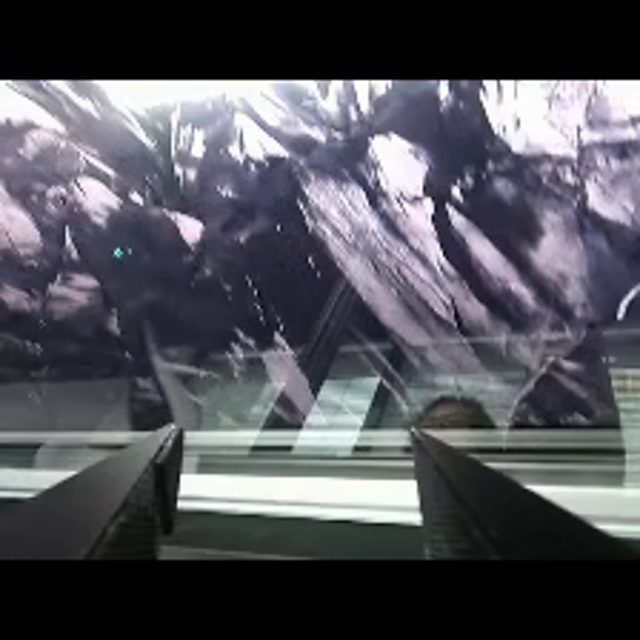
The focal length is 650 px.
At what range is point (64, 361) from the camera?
486mm

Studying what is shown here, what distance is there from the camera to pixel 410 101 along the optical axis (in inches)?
11.36

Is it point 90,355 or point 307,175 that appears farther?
point 90,355

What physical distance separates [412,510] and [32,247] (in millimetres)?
307

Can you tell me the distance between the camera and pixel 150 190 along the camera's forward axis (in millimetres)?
364

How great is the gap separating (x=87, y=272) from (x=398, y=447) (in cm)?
23.1

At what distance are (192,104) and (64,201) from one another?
0.113 m

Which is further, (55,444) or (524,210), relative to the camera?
(55,444)

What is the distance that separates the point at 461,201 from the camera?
31.0 cm

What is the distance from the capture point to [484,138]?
0.288m

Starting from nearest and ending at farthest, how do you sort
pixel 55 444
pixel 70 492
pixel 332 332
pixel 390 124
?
pixel 70 492, pixel 390 124, pixel 332 332, pixel 55 444

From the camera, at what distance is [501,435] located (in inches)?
15.48

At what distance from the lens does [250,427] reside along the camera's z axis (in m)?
0.466

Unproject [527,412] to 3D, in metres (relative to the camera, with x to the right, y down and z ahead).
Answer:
(0.142, 0.033, 0.376)

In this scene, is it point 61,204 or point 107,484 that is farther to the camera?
point 61,204

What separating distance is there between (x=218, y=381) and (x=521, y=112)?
9.93 inches

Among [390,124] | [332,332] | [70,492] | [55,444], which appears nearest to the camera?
[70,492]

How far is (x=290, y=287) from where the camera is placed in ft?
1.231

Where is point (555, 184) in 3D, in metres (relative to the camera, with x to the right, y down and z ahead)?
(0.122, -0.075, 0.291)

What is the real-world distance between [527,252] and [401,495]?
0.661 feet

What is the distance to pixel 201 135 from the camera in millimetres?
332

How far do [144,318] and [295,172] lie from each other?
0.513 feet

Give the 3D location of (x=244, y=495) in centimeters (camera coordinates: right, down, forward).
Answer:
(-2.6, 10.6, 49.3)
